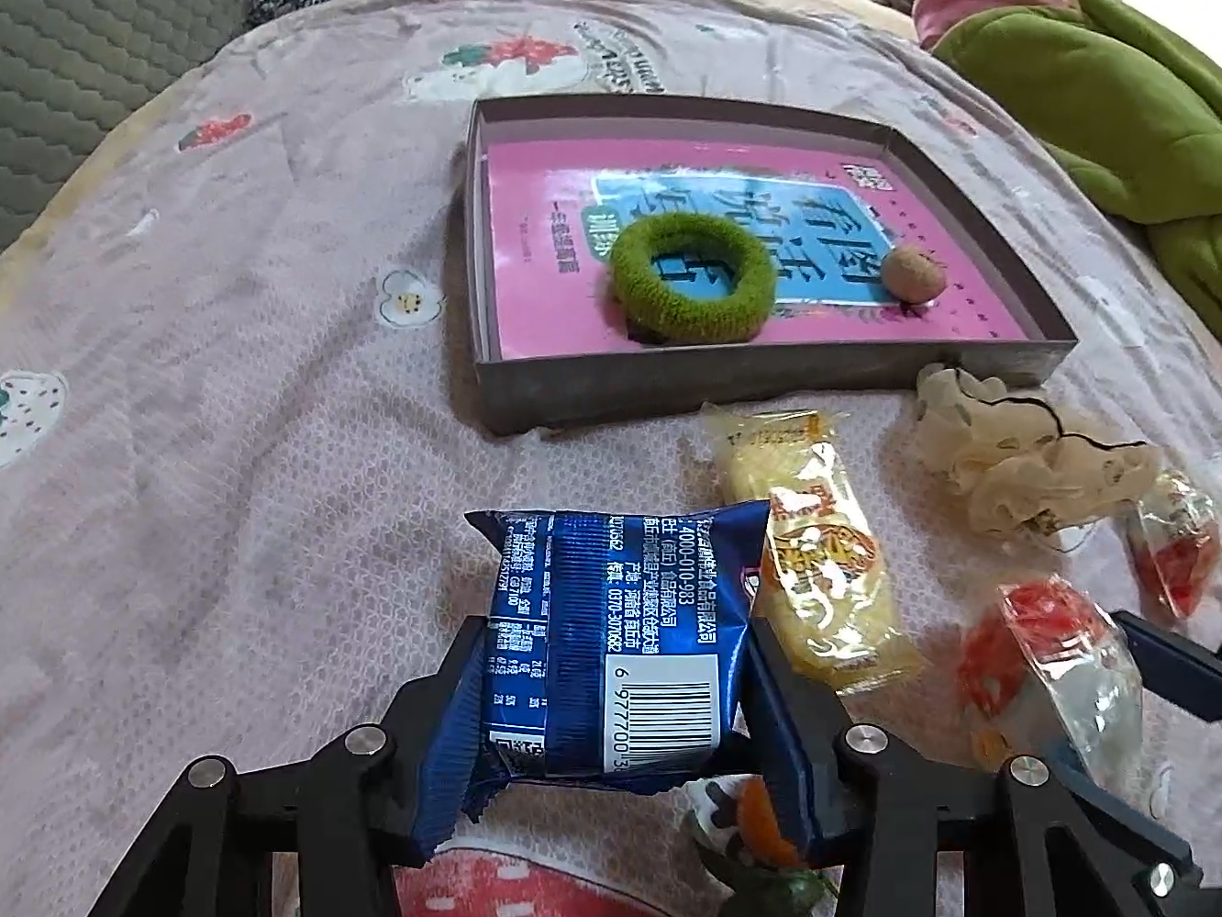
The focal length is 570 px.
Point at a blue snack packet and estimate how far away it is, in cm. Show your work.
Position in the image: (608, 641)
Edges: (473, 658), (747, 648)
Size in the image = √((747 − 473)² + (658 − 648)²) = 274 px
Real size ≈ 5.4 cm
Distance from the camera = focal length × real size / size in the image = 570 × 5.4 / 274 = 11.2 cm
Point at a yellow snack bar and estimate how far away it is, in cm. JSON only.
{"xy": [809, 556], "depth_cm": 15.5}
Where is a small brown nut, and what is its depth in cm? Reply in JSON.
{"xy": [914, 275], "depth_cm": 24.1}
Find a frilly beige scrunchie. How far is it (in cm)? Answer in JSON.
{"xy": [1030, 469], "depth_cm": 14.9}
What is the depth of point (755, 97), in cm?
38.6
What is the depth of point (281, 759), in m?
0.12
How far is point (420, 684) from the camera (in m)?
0.09
